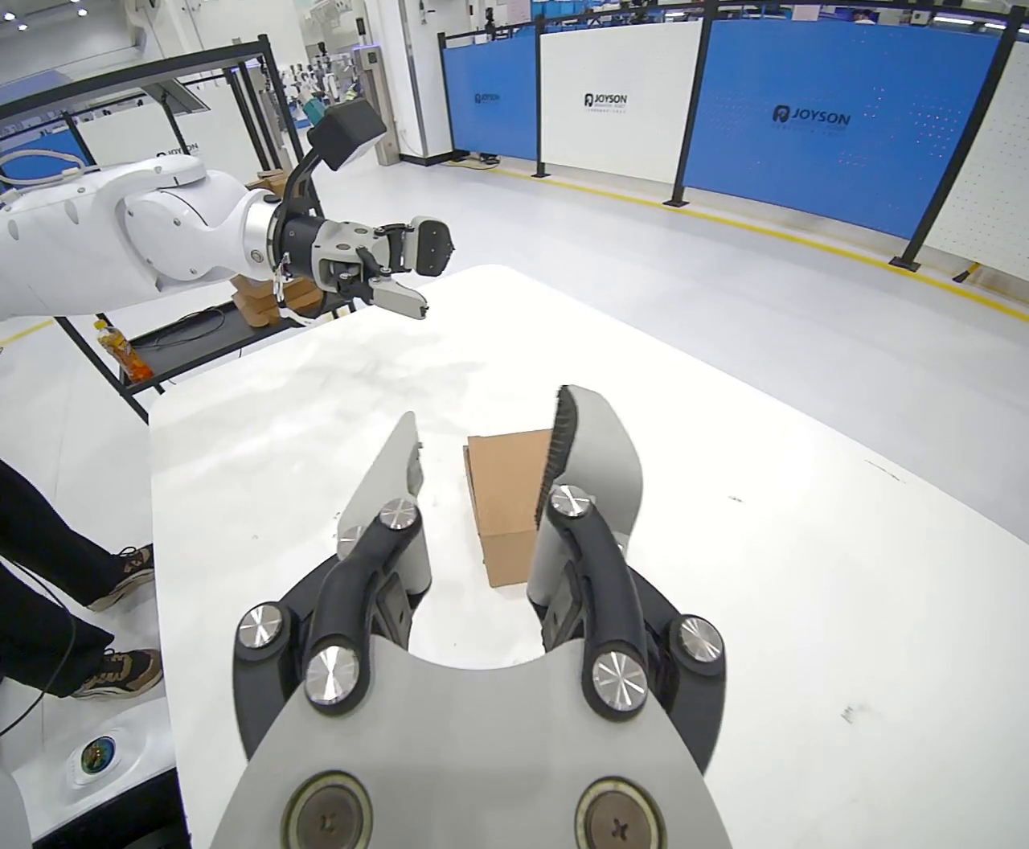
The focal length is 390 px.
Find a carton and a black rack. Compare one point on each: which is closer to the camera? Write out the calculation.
Carton: pixel (503, 506), depth ≈ 25.7 cm
Black rack: pixel (206, 341), depth ≈ 124.4 cm
Comparison: 25.7 < 124.4
Closer to the camera: carton
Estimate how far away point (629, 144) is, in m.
2.754
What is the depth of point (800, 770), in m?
0.202
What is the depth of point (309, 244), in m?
0.346
